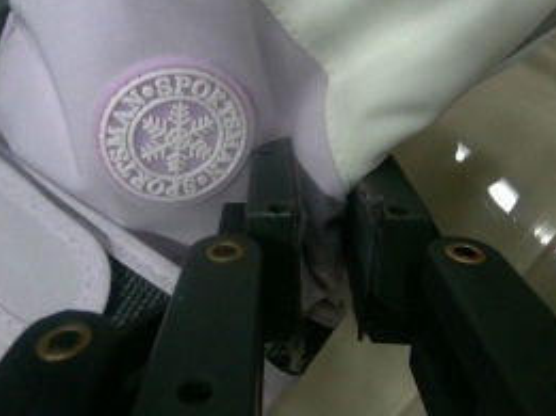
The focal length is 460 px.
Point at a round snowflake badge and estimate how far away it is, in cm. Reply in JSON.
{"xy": [175, 131], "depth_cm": 8.6}
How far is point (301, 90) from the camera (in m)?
0.089
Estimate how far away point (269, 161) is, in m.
0.087
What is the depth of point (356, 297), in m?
0.087
